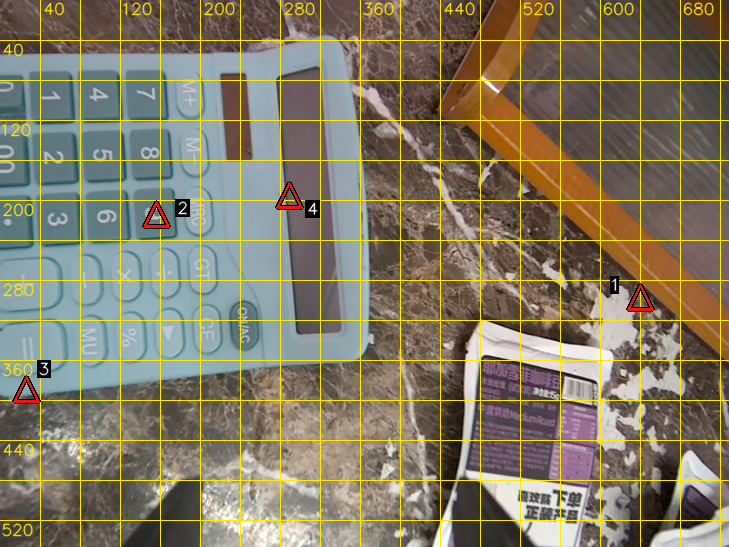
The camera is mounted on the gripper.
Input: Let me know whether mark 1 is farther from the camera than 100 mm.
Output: yes
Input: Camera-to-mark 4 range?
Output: 154 mm
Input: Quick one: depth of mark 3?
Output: 132 mm
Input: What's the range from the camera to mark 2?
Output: 142 mm
